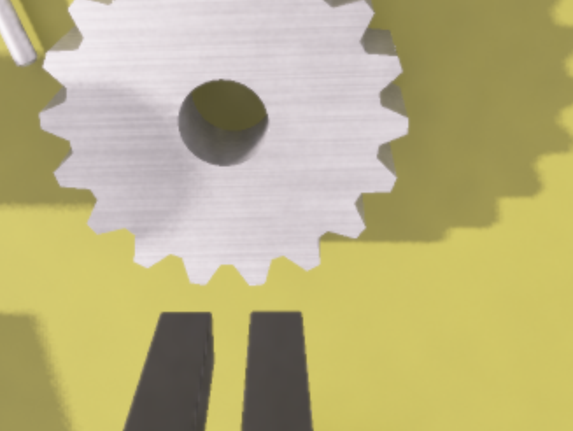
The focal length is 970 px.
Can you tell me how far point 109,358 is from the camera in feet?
0.647

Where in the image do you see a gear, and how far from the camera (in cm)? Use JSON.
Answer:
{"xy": [202, 163], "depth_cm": 16.0}

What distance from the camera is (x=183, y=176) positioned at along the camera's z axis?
161mm

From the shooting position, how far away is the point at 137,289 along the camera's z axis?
191 millimetres

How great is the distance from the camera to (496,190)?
18.0cm

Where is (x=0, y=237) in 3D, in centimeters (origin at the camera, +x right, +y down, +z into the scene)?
(-5.5, 0.4, 18.7)

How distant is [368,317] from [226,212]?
1.73 inches

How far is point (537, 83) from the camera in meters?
0.171

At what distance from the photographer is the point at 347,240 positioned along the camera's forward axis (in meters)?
0.185

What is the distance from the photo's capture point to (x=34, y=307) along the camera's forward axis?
0.633ft

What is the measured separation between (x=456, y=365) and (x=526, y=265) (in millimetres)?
26

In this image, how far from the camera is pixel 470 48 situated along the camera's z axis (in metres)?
0.169

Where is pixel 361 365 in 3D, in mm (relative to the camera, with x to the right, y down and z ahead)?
(15, 30, 196)
